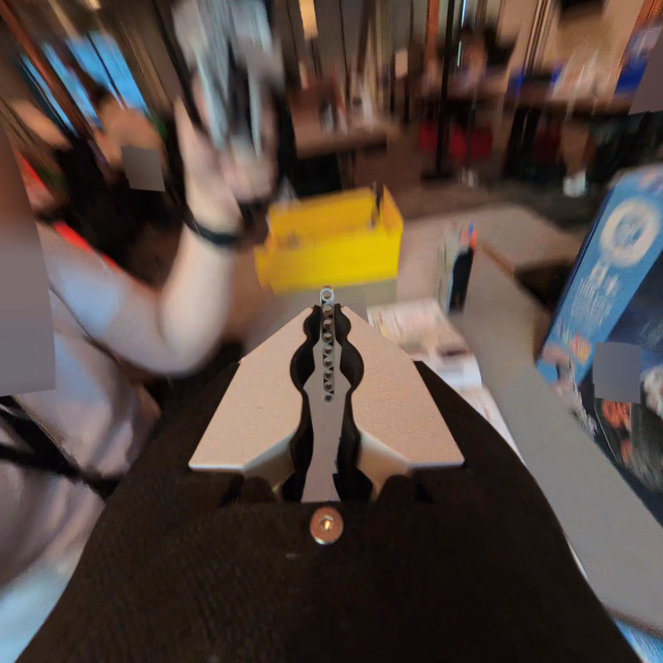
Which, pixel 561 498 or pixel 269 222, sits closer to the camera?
pixel 561 498

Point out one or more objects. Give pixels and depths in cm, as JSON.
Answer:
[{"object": "white sleeve", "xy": [143, 305], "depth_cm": 39.4}]

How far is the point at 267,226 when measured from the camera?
695mm

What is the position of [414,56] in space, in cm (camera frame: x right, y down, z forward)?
(135.0, -445.8, 450.3)

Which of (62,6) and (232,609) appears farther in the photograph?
(62,6)

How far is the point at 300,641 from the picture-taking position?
0.126 ft

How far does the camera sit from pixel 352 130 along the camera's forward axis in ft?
4.97

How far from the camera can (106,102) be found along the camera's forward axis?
364.1 cm

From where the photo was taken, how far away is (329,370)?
0.16 metres

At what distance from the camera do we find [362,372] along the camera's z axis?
91 millimetres

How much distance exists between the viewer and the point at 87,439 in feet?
1.12

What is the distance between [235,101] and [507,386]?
39.9cm

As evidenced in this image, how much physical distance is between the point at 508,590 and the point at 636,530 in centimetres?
32.6

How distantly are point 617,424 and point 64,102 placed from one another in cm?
608.1

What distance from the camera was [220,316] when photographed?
400 millimetres

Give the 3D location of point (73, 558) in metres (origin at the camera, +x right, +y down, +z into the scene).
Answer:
(-0.280, 0.246, 0.302)

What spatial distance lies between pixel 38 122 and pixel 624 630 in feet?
14.99

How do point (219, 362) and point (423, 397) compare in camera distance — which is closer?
point (423, 397)
